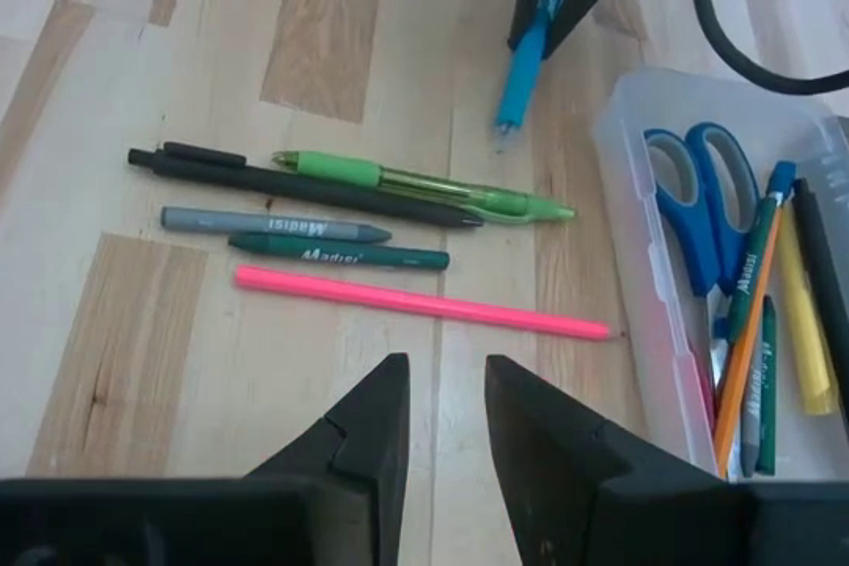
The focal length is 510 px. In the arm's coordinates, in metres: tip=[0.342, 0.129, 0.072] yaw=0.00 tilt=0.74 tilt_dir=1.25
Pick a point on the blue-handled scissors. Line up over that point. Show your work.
Blue-handled scissors: pixel (709, 233)
Where the gripper would land: (358, 414)
Gap right in the picture ~ 0.175 m
Gap up in the picture ~ 0.093 m
Picture right, in the arm's axes = (cos(yaw), sin(yaw)) = (cos(0.00), sin(0.00)) = (1.000, 0.000)
Picture up, in the arm's axes = (-sin(yaw), cos(yaw)) = (0.000, 1.000)
Move = gap right * picture right + gap up * picture up = 0.175 * (1.000, 0.000) + 0.093 * (0.000, 1.000) = (0.175, 0.093) m
New position = tip + move = (0.342, 0.129) + (0.175, 0.093) = (0.517, 0.222) m
Length of the move = sqrt(0.175**2 + 0.093**2) = 0.198 m
Already lined up (within 0.02 m)? 0.198 >= 0.02, so no
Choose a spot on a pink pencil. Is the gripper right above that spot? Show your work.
Pink pencil: pixel (257, 277)
Where the gripper would land: (358, 414)
Gap right in the picture ~ -0.042 m
Gap up in the picture ~ 0.049 m
Picture right, in the arm's axes = (cos(yaw), sin(yaw)) = (cos(0.00), sin(0.00)) = (1.000, 0.000)
Picture up, in the arm's axes = (-sin(yaw), cos(yaw)) = (0.000, 1.000)
Move = gap right * picture right + gap up * picture up = -0.042 * (1.000, 0.000) + 0.049 * (0.000, 1.000) = (-0.042, 0.049) m
New position = tip + move = (0.342, 0.129) + (-0.042, 0.049) = (0.300, 0.178) m
Length of the move = sqrt((-0.042)**2 + 0.049**2) = 0.065 m
Lined up (within 0.02 m)? 0.065 >= 0.02, so no
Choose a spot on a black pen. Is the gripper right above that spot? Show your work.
Black pen: pixel (180, 162)
Where the gripper would land: (358, 414)
Gap right in the picture ~ -0.075 m
Gap up in the picture ~ 0.093 m
Picture right, in the arm's axes = (cos(yaw), sin(yaw)) = (cos(0.00), sin(0.00)) = (1.000, 0.000)
Picture up, in the arm's axes = (-sin(yaw), cos(yaw)) = (0.000, 1.000)
Move = gap right * picture right + gap up * picture up = -0.075 * (1.000, 0.000) + 0.093 * (0.000, 1.000) = (-0.075, 0.093) m
New position = tip + move = (0.342, 0.129) + (-0.075, 0.093) = (0.267, 0.222) m
Length of the move = sqrt((-0.075)**2 + 0.093**2) = 0.119 m
Lined up (within 0.02 m)? 0.119 >= 0.02, so no
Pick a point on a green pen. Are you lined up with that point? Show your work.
Green pen: pixel (508, 206)
Where the gripper would land: (358, 414)
Gap right in the picture ~ 0.066 m
Gap up in the picture ~ 0.095 m
Picture right, in the arm's axes = (cos(yaw), sin(yaw)) = (cos(0.00), sin(0.00)) = (1.000, 0.000)
Picture up, in the arm's axes = (-sin(yaw), cos(yaw)) = (0.000, 1.000)
Move = gap right * picture right + gap up * picture up = 0.066 * (1.000, 0.000) + 0.095 * (0.000, 1.000) = (0.066, 0.095) m
New position = tip + move = (0.342, 0.129) + (0.066, 0.095) = (0.408, 0.224) m
Length of the move = sqrt(0.066**2 + 0.095**2) = 0.116 m
Lined up (within 0.02 m)? 0.116 >= 0.02, so no
